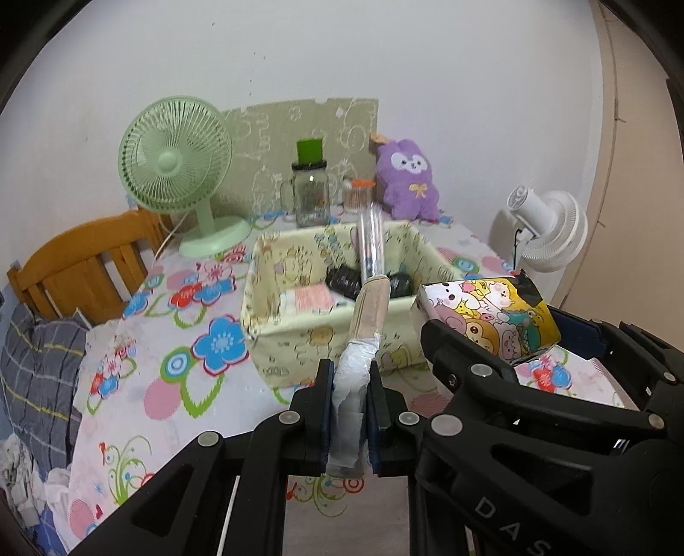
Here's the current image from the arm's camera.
### Say which is more distant from the camera: point column 502, row 363 or point column 401, row 314.
point column 401, row 314

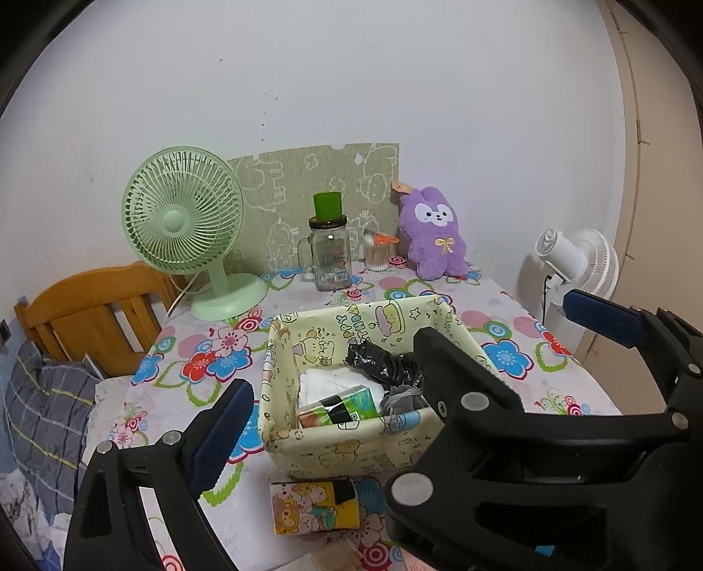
### Say which is more distant from the camera: point column 414, row 387 or point column 472, row 327.
point column 472, row 327

